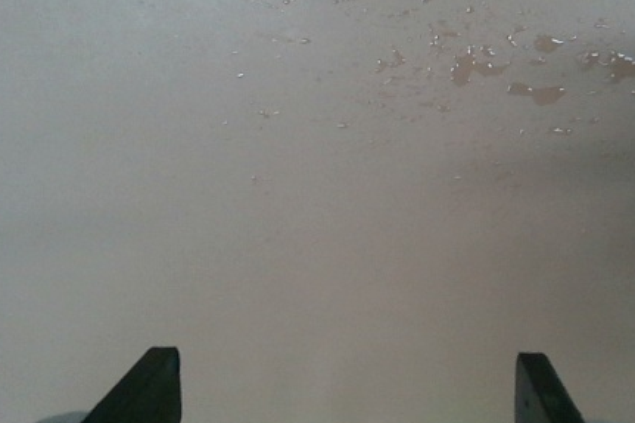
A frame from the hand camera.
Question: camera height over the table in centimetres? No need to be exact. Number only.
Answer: 57

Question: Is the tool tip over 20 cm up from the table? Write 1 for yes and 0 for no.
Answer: 1

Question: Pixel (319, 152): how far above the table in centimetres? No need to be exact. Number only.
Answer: 0

